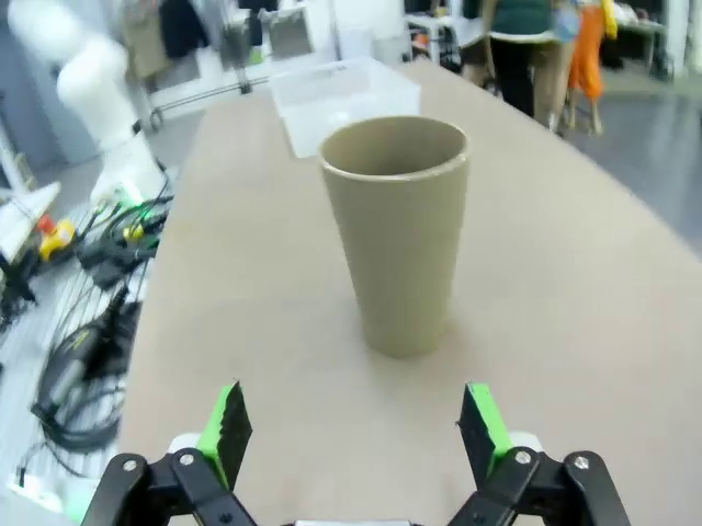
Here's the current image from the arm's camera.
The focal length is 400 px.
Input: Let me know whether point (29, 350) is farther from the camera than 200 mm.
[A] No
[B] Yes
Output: [B] Yes
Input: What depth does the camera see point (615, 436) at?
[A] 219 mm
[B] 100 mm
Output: [A] 219 mm
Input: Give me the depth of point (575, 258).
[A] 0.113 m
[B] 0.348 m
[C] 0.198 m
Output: [B] 0.348 m
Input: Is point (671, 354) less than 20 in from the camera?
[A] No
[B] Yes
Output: [B] Yes
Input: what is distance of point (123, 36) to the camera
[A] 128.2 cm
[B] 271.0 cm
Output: [B] 271.0 cm
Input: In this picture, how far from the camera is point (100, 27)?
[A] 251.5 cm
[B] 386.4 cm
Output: [A] 251.5 cm
